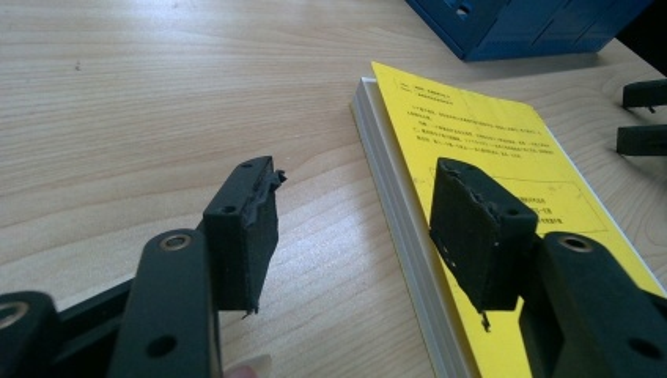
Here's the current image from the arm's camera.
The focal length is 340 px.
how much farther is the surface at (208, 33) compared to the surface at (54, 63)
[centimeters] Digits only. 4.7
Next, the distance between the surface at (208, 33) and the surface at (368, 265). [centimeters] Digits only. 16.9
is the surface at (98, 331) behind the surface at (368, 265) depth-wise no
Work out how far the surface at (428, 122) is from the camera's viewpoint. [centimeters] Digits only. 18.4
What's the spatial distance between the surface at (298, 150) and the surface at (54, 63)? [centimeters] Digits only. 12.3
How much distance separates the camera from the surface at (488, 304)? [centimeters] Digits only. 8.2
